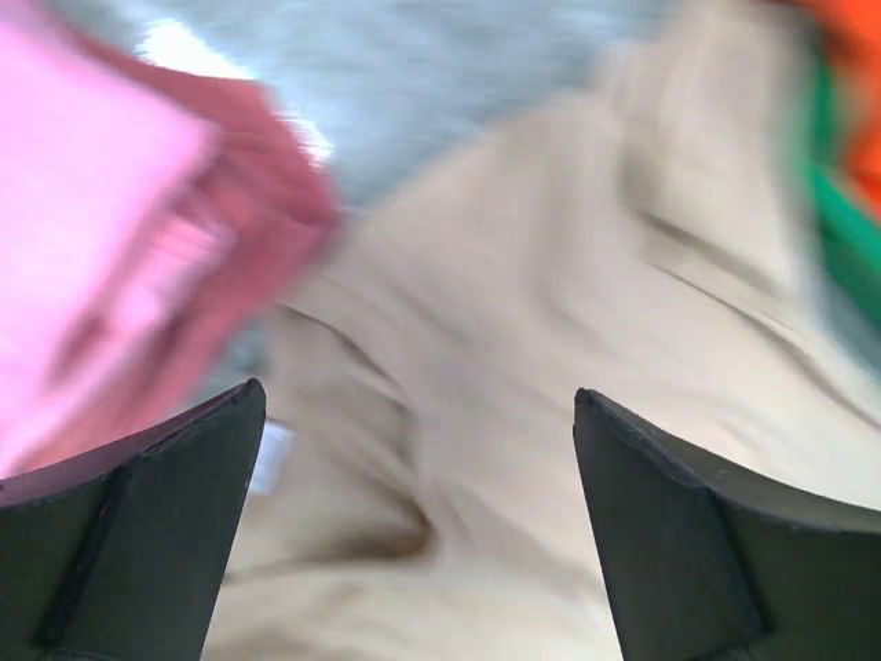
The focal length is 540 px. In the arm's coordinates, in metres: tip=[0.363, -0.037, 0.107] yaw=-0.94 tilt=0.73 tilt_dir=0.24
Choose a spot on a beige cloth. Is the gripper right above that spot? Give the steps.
Beige cloth: pixel (610, 244)
Where the gripper would land: (357, 329)
Gap right in the image ≈ 0.123 m
Gap up in the image ≈ 0.036 m
Image right, in the arm's axes = (cos(yaw), sin(yaw)) = (cos(-0.94), sin(-0.94)) = (0.590, -0.808)
Image up, in the arm's axes = (-sin(yaw), cos(yaw)) = (0.808, 0.590)
Move = gap right * image right + gap up * image up = 0.123 * (0.590, -0.808) + 0.036 * (0.808, 0.590) = (0.102, -0.078) m
Target = tip + move = (0.363, -0.037) + (0.102, -0.078) = (0.465, -0.115) m
Length of the move = sqrt(0.102^2 + (-0.078)^2) = 0.128 m
Lined up (within 0.02 m)? 0.128 >= 0.02, so no
